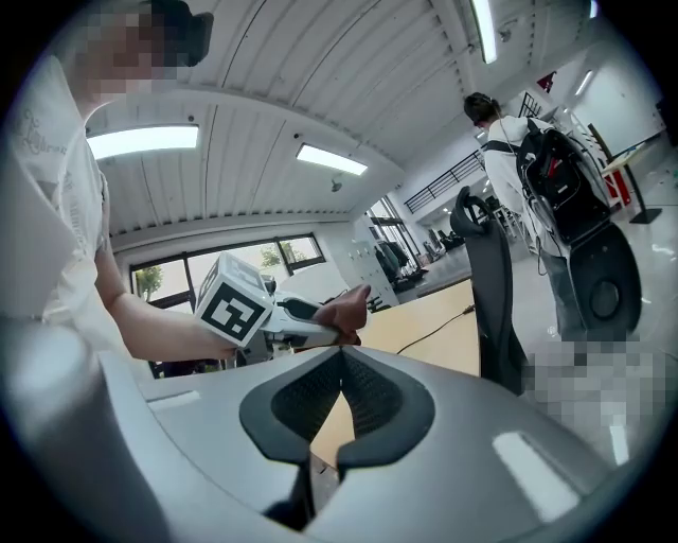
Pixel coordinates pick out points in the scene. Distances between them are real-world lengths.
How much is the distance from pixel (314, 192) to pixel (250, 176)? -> 1.26 metres.
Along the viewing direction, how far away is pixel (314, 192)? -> 2.83 metres.
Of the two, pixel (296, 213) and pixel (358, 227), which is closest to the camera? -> Pixel (296, 213).
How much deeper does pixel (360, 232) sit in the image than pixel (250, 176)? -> 2.64 metres.
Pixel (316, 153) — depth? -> 1.57 metres.
